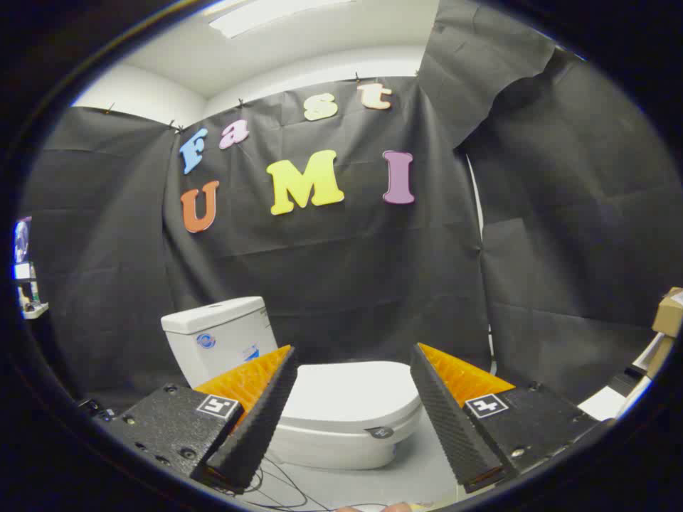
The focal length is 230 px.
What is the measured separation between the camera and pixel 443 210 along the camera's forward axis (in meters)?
0.987

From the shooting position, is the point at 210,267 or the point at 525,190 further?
the point at 210,267

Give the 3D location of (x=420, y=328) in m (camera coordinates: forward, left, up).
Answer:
(1.140, -0.424, -0.452)

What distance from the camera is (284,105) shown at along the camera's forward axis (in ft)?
3.855

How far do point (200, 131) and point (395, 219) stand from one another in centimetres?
171.1

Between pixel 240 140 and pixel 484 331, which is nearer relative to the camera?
pixel 484 331

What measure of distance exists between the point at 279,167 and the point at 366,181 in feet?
1.638

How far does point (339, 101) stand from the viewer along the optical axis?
1.125 m

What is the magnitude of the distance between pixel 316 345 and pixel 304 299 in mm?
331

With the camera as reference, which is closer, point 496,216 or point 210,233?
point 496,216

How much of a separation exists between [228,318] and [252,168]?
1033 mm

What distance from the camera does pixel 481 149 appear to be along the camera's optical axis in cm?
70.3

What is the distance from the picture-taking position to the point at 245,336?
60.9 cm

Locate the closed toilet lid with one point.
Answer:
(351, 393)

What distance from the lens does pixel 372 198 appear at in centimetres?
109.9

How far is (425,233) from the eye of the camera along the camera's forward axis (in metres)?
1.072

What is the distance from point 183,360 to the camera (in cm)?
42.4

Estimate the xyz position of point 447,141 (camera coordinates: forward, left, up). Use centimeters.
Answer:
(91.3, -51.2, 66.3)
